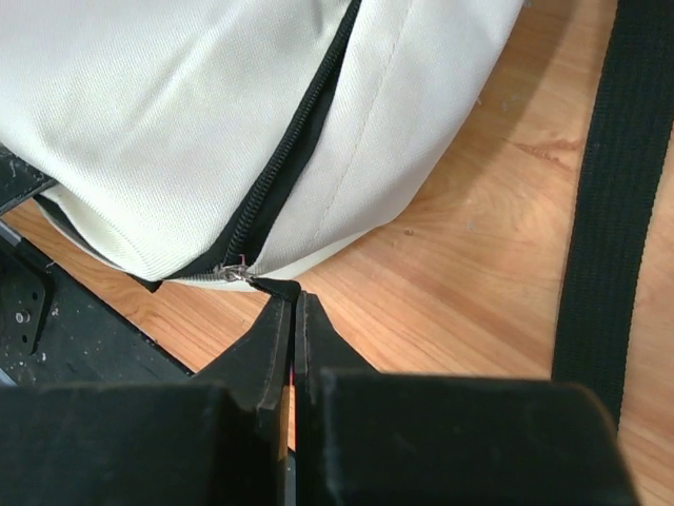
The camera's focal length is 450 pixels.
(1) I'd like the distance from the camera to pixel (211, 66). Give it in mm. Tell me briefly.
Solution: Somewhere near 152 mm.
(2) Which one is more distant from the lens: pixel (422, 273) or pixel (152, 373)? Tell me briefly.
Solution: Pixel (152, 373).
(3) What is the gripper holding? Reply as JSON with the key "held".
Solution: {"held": "black zipper pull tab"}
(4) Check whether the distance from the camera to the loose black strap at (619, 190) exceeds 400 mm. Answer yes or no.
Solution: No.
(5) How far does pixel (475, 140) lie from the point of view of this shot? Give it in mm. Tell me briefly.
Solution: Roughly 204 mm from the viewpoint.
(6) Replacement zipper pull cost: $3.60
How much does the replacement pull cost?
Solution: The replacement zipper pull costs $3.60.
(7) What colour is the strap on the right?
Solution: The strap on the right is black.
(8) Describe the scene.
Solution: A white fabric item, which looks like a bag, lies on a wood-grain surface with its black zipper partly open. A dark gripper at the bottom is closed on the zipper's pull tab. A wide strap lies along the right side, and some dark hardware is visible at the left.
